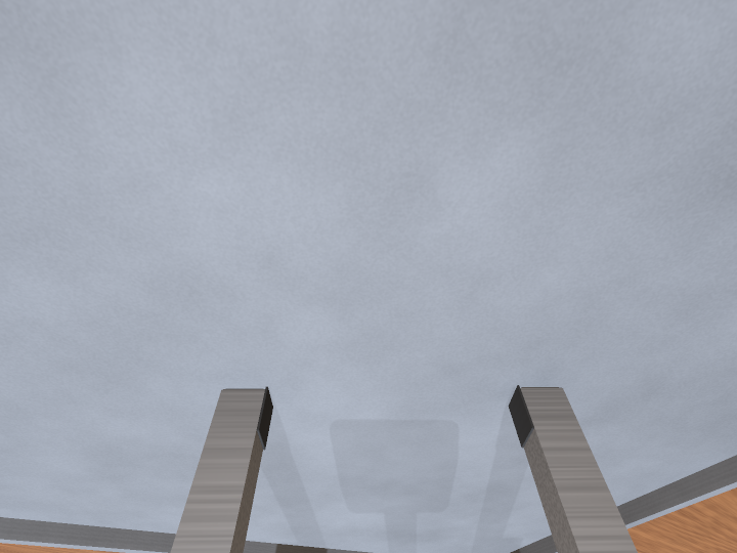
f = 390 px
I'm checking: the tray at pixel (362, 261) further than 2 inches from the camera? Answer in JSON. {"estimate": true}
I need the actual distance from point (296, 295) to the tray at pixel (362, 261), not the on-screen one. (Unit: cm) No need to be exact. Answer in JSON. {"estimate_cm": 2}
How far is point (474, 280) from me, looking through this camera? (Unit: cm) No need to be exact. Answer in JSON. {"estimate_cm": 9}
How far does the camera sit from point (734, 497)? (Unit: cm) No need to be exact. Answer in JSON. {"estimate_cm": 21}
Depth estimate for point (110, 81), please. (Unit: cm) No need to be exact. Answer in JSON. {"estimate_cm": 6}
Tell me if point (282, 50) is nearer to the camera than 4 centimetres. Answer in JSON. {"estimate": false}
